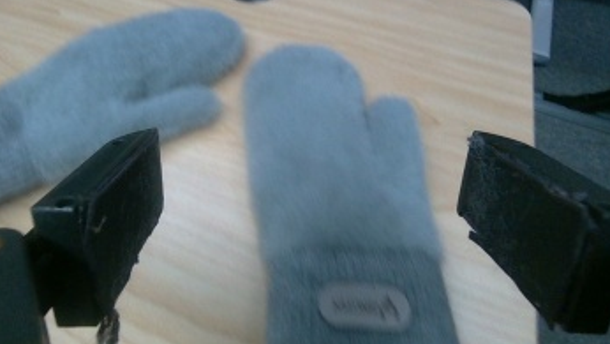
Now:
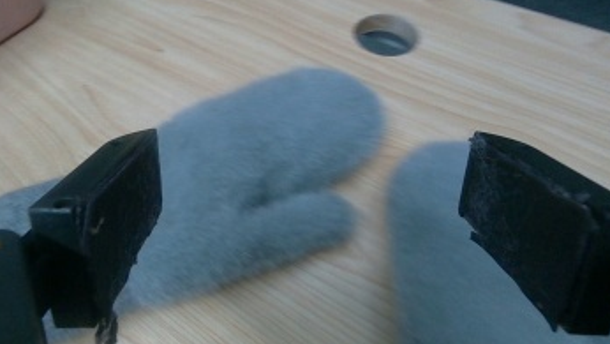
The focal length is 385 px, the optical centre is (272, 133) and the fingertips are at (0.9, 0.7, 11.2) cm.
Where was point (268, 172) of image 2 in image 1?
[147, 74]
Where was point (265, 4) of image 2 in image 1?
out of view
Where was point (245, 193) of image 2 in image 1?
[128, 88]
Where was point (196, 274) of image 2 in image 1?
[89, 145]
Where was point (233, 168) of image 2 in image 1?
[117, 72]
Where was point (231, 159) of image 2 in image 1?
[115, 66]
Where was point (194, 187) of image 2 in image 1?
[85, 87]
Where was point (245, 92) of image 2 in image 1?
[128, 23]
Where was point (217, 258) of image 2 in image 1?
[106, 134]
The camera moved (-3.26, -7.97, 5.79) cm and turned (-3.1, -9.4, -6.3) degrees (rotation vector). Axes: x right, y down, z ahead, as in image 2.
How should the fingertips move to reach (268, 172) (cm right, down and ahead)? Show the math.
Same point in image 1: (147, 74)
Lens distortion: small
Corrected for the turn = (147, 74) rotated by (3.1, 9.4, 6.3) degrees = (221, 45)
Disparity in y = 45 - 172 = -127 px
Pixels from centre = 45 - 133 = -88 px
Depth = (focal length * move down - pixels from centre * move ahead) / disparity = (385 * (-7.97) - (-88) * 5.79) / (-127) = (-3068.45 - (-509.52)) / (-127) = -2558.93 / (-127) = 20.1 cm
Right of the camera = (x - centre x) * depth / focal length = (268 - 272) * 20.1 / 385 = -0.2 cm
Down from the camera = (y - centre y) * depth / focal length = (172 - 133) * 20.1 / 385 = 2.0 cm
From the fingertips = (right, down, depth) - fingertips = (-0.2, 2.0, 20.1) - (0.9, 0.7, 11.2) = (-1.1, 1.3, 8.9) cm
Is that point where the fingertips would close? no
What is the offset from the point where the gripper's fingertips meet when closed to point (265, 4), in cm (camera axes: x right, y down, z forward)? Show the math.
Same point in image 1: out of view, so can't triangulate
Estimated depth ≈ 32.9 cm
Right of the camera = (x - centre x) * depth / focal length = (265 - 272) * 32.9 / 385 = -0.6 cm
Down from the camera = (y - centre y) * depth / focal length = (4 - 133) * 32.9 / 385 = -11.0 cm
From the fingertips = (right, down, depth) - fingertips = (-0.6, -11.0, 32.9) - (0.9, 0.7, 11.2) = (-1.5, -11.7, 21.7) cm
Is that point where the fingertips would close? no
